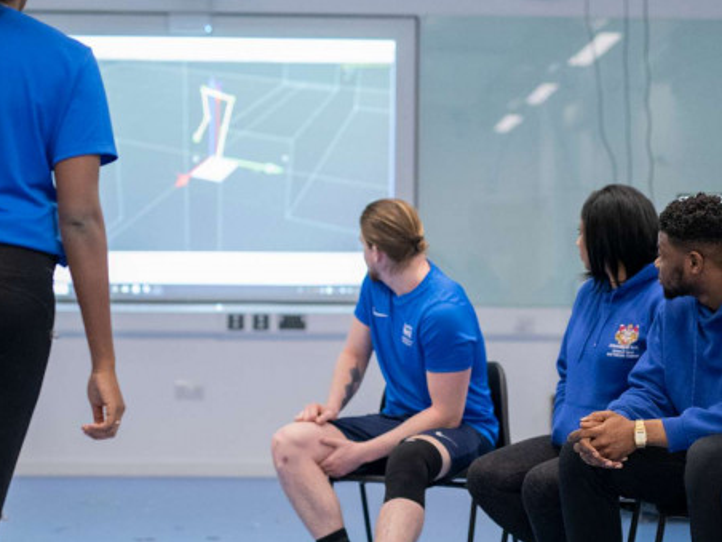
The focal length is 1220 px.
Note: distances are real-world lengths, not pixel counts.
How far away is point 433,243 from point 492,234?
28 cm

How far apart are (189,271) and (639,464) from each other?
3500 millimetres

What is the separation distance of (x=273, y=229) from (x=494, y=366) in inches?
99.2

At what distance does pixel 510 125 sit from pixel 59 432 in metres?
2.55

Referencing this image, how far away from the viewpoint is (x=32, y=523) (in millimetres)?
4389

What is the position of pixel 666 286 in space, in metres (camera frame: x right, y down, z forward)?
(0.64, 0.03, 2.55)

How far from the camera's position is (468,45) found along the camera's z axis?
18.9ft

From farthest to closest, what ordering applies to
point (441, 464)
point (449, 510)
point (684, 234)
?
point (449, 510), point (441, 464), point (684, 234)

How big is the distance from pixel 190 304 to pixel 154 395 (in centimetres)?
46

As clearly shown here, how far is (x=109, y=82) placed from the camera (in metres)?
5.76

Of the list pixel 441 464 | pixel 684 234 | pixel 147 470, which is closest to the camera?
pixel 684 234

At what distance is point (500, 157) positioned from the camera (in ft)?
18.9

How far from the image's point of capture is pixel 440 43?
5.76 metres

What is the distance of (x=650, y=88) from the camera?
5.76m

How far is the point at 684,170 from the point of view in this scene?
5.74 meters

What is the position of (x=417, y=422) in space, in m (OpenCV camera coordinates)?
(0.14, 0.38, 3.05)

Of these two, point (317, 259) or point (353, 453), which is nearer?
point (353, 453)

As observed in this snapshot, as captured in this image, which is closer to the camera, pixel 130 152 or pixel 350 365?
pixel 350 365

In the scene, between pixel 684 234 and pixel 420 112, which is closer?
pixel 684 234

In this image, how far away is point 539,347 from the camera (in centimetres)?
573

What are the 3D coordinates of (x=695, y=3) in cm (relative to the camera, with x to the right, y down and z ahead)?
(158, -126, 579)

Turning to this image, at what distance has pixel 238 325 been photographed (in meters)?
5.69

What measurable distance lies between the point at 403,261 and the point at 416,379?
315 mm
